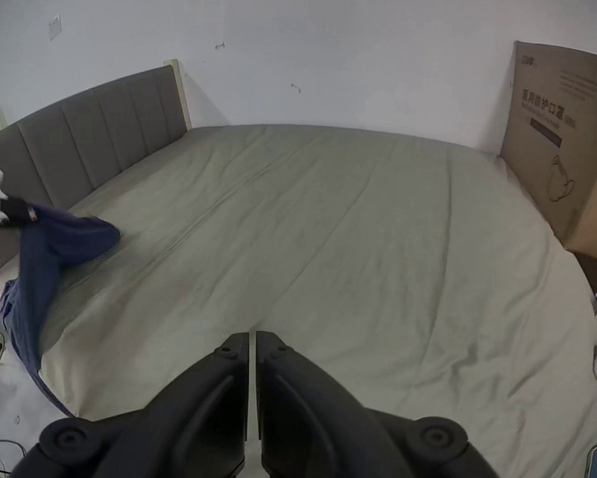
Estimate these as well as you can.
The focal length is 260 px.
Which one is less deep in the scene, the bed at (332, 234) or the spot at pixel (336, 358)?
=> the spot at pixel (336, 358)
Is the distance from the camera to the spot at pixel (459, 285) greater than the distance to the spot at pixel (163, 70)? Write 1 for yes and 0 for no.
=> 0
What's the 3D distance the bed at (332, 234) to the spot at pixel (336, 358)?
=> 24.5 centimeters
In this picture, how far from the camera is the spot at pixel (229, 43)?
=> 88.8 centimeters
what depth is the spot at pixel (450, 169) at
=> 72.3 centimeters
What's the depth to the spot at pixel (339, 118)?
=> 101.7 centimeters
